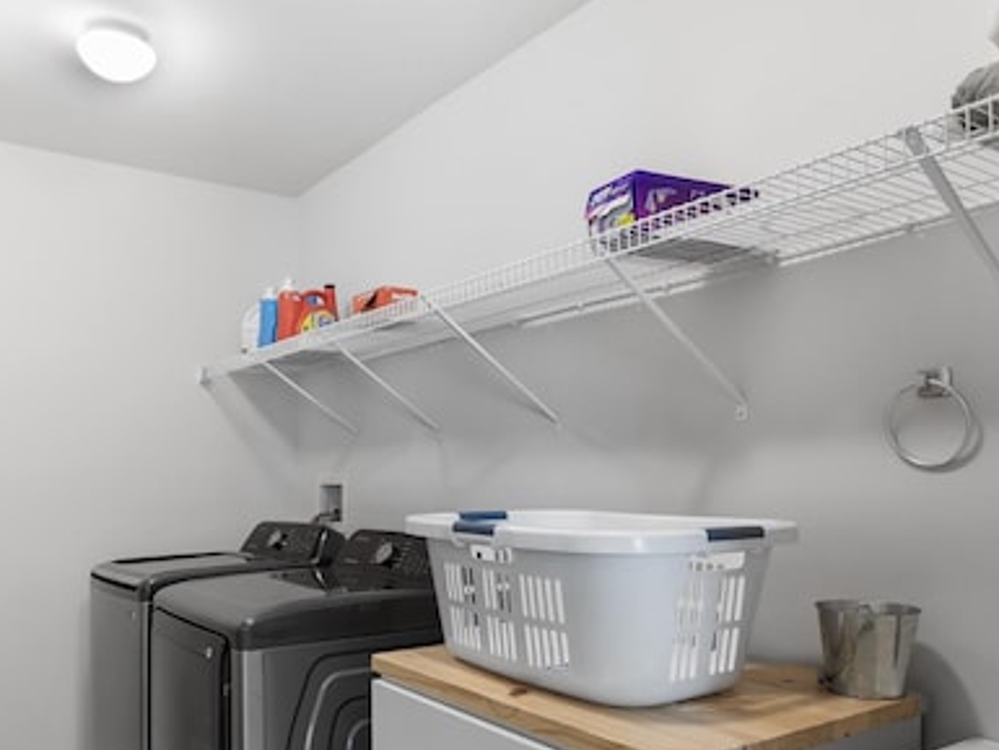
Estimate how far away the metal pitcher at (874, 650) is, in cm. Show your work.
Endpoints: (816, 613), (920, 613)
Actual size ≈ 16.1 cm
Size in the image = 920 - 816 = 104 px
Focal length ≈ 880 px
Distance from the camera = focal length * actual size / size in the image = 880 * 16.1 / 104 = 136.2 cm
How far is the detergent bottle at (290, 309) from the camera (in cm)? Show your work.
Endpoints: (289, 277), (285, 339)
Actual size ≈ 20.6 cm
Size in the image = sqrt((289 - 285)^2 + (339 - 277)^2) = 62 px
Distance from the camera = focal length * actual size / size in the image = 880 * 20.6 / 62 = 292.4 cm
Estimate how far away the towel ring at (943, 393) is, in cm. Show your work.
Endpoints: (936, 366), (936, 474)
Actual size ≈ 17.6 cm
Size in the image = 474 - 366 = 108 px
Distance from the camera = focal length * actual size / size in the image = 880 * 17.6 / 108 = 143.4 cm
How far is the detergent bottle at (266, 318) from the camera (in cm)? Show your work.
Endpoints: (269, 289), (265, 346)
Actual size ≈ 19.3 cm
Size in the image = sqrt((269 - 265)^2 + (346 - 289)^2) = 57 px
Distance from the camera = focal length * actual size / size in the image = 880 * 19.3 / 57 = 298.0 cm
